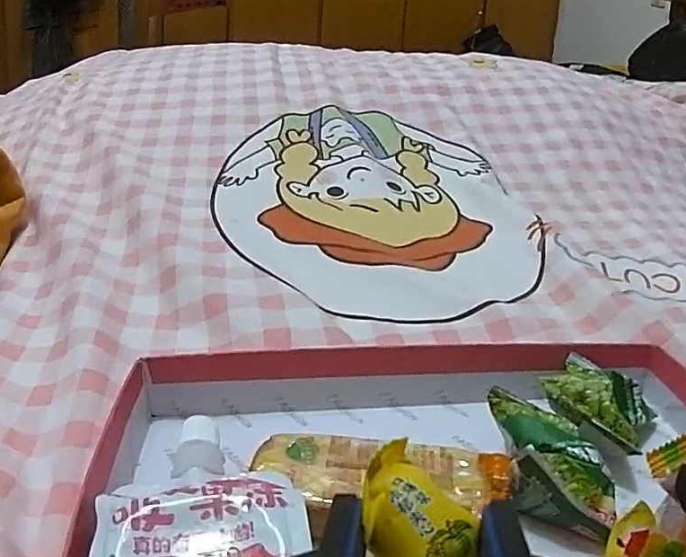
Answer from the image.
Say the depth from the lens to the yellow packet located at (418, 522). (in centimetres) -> ~10.6 centimetres
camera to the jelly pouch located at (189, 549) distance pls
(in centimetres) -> ~14.1 centimetres
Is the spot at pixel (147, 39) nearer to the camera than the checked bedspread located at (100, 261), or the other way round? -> the checked bedspread located at (100, 261)
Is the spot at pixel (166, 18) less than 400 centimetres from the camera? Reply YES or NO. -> YES
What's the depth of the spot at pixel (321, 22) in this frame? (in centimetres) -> ~244.2 centimetres
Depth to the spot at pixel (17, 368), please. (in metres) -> ~0.269 metres
